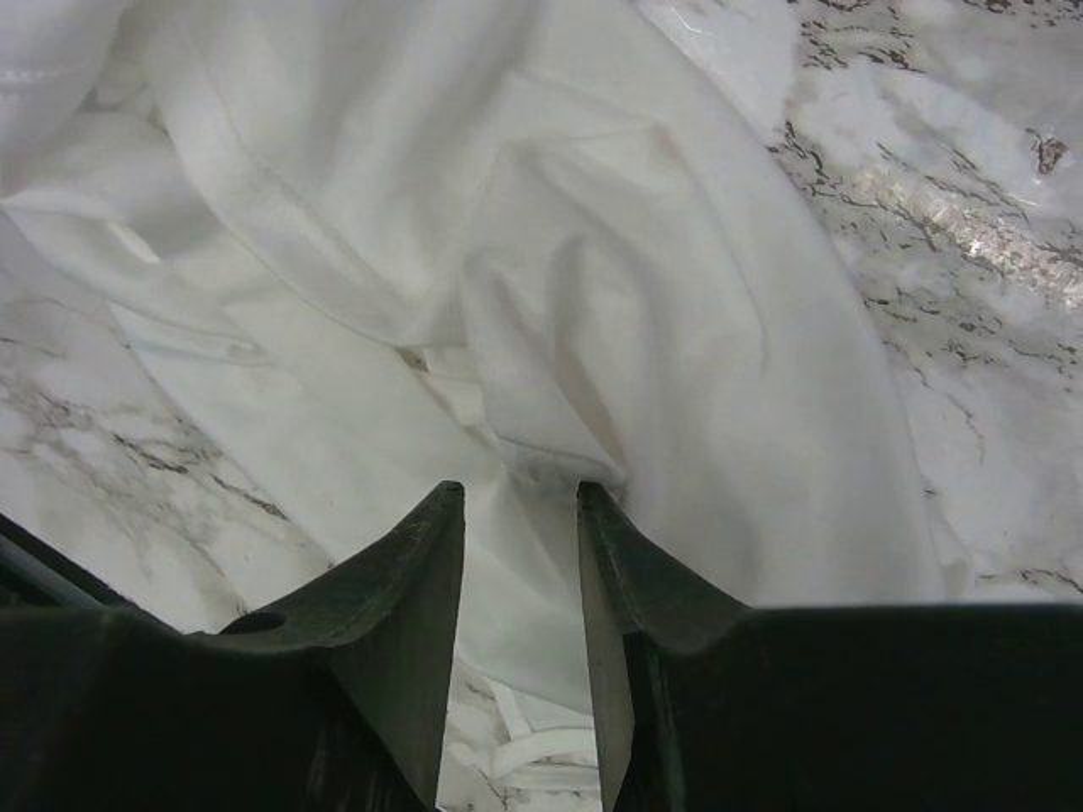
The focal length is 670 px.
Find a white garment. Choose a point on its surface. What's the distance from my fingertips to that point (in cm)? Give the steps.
Where the fingertips would meet: pixel (518, 497), depth ≈ 14.9 cm
White garment: pixel (418, 244), depth ≈ 16.1 cm
Forward = object depth − fingertip depth = 16.1 − 14.9 = 1.2 cm
Right of the fingertips ≈ -2.5 cm
Down from the fingertips ≈ -6.0 cm
Distance = √(forward² + right² + down²) = √(1.2² + (-2.5)² + (-6.0)²) = 6.6 cm
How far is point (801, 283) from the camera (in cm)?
14.7
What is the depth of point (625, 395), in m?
0.163
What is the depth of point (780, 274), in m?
0.148
